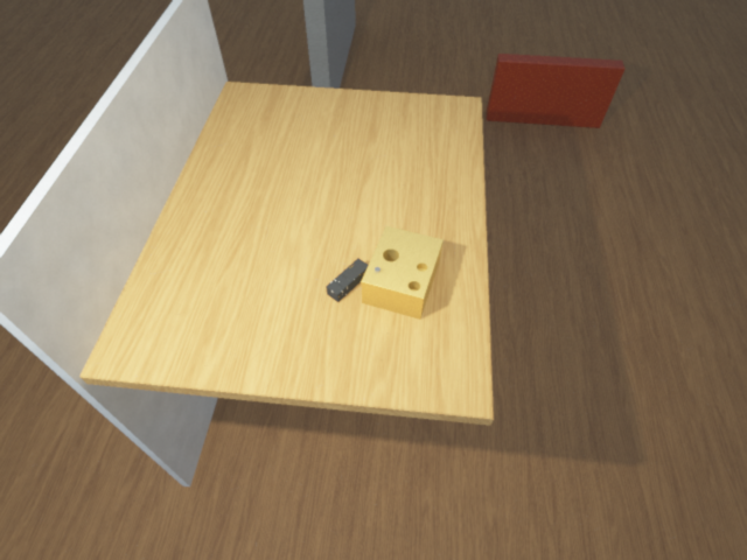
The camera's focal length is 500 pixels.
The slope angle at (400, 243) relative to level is 0 deg.
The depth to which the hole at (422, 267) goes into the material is 1.6 centimeters.
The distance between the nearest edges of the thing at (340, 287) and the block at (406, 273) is 0.8 centimeters.
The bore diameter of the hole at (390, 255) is 3.1 centimeters.
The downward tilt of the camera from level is 53 deg.
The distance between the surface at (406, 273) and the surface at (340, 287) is 12.7 centimeters.
